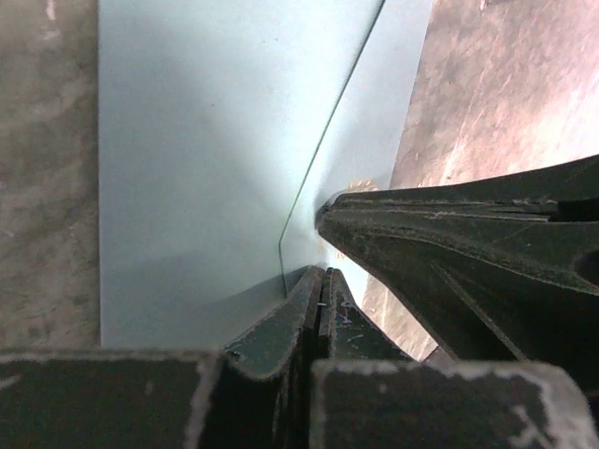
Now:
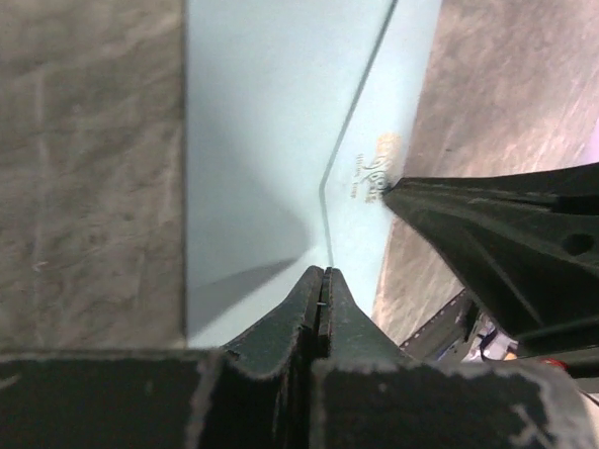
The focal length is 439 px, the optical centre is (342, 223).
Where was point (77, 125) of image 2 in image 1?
[2, 205]
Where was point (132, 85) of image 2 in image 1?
[72, 150]
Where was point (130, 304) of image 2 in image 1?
hidden
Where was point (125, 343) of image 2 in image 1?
hidden
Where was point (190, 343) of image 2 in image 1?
hidden
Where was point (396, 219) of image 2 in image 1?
hidden
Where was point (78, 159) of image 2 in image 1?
[7, 243]
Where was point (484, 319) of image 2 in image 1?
hidden
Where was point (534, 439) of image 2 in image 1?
on the gripper
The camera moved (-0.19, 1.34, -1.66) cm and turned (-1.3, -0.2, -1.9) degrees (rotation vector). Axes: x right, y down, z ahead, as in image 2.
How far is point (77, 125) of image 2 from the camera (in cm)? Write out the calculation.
Same point in image 1: (2, 205)
Lens distortion: small
With the camera's turn undone = (2, 205) rotated by (1.3, 0.2, 1.9) degrees = (5, 184)
Shift in x = 5 - 77 = -72 px
Pixels from centre = 5 - 342 = -337 px
Depth = (focal length · move right - pixels from centre · move ahead) / shift = (439 · (-0.19) - (-337) · (-1.66)) / (-72) = (-83.41 - 559.42) / (-72) = -642.83 / (-72) = 8.9 cm
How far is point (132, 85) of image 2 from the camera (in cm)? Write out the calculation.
Same point in image 1: (72, 150)
Lens distortion: small
With the camera's turn undone = (72, 150) rotated by (1.3, 0.2, 1.9) degrees = (76, 131)
Shift in x = 76 - 132 = -56 px
Pixels from centre = 76 - 342 = -266 px
Depth = (focal length · move right - pixels from centre · move ahead) / shift = (439 · (-0.19) - (-266) · (-1.66)) / (-56) = (-83.41 - 441.56) / (-56) = -524.97 / (-56) = 9.4 cm
